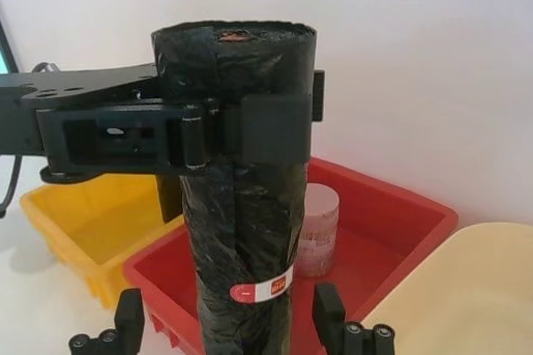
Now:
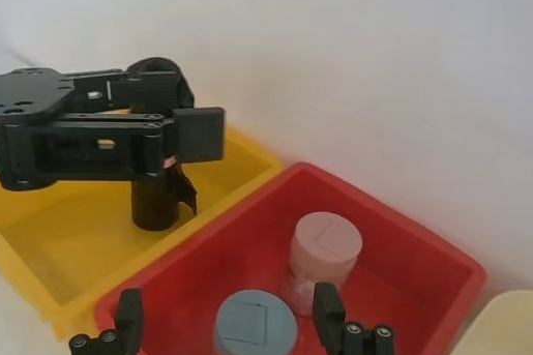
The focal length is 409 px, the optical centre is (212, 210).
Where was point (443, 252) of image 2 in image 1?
[416, 203]
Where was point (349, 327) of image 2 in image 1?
on the gripper
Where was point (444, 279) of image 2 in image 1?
[423, 229]
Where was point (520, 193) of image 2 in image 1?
[466, 141]
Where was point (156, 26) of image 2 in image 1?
hidden
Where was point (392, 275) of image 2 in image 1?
[384, 237]
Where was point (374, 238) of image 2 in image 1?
[362, 206]
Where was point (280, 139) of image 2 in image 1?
hidden
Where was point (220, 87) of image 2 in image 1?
hidden
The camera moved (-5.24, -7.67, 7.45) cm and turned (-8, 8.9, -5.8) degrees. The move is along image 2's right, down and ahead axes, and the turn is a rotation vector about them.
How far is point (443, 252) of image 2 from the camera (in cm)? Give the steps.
In image 1: (416, 203)
Lens distortion: small
Corrected for the turn = (416, 203) rotated by (8, -8.9, 5.8) degrees = (346, 164)
Disparity in x = 346 - 443 = -97 px
Pixels from centre = 346 - 212 = 134 px
Depth = (focal length × move right - pixels from centre × move ahead) / disparity = (409 × (-5.24) - 134 × 7.45) / (-97) = (-2143.16 - 998.3) / (-97) = -3141.46 / (-97) = 32.4 cm
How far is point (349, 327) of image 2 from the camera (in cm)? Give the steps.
In image 1: it moves with the camera, so can't triangulate
Depth by eye ≈ 15.2 cm
